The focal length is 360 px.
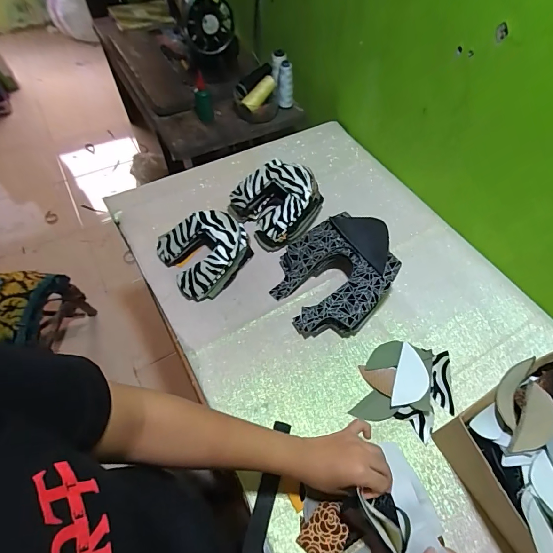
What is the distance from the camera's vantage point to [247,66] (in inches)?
47.54

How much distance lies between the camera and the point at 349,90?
964 millimetres

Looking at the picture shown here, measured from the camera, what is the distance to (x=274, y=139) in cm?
95.0

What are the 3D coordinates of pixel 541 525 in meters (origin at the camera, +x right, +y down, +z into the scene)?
(0.283, 0.266, 0.369)

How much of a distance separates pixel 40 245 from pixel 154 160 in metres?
0.641

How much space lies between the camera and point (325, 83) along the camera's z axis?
0.974 m

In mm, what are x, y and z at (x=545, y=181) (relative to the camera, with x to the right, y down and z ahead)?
(435, -154, 569)

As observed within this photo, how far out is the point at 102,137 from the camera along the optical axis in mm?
2261

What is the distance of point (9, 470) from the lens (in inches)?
7.00

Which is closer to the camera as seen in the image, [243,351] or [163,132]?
[243,351]

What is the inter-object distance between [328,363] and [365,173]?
0.479 metres

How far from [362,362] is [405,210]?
1.220 ft

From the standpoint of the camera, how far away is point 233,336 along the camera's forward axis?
24.77 inches

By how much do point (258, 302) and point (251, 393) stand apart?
0.166m

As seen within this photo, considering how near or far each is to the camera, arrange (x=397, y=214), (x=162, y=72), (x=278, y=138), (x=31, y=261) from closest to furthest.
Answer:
(x=397, y=214) < (x=278, y=138) < (x=162, y=72) < (x=31, y=261)

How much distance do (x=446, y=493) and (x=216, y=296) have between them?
18.40 inches

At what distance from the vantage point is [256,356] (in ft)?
1.977

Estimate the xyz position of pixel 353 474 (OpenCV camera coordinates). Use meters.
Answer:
(0.091, 0.233, 0.418)

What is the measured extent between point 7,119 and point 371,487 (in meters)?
2.541

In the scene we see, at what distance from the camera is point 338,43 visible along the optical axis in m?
0.863

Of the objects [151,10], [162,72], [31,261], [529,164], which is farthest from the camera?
[31,261]

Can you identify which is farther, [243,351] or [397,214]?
[397,214]
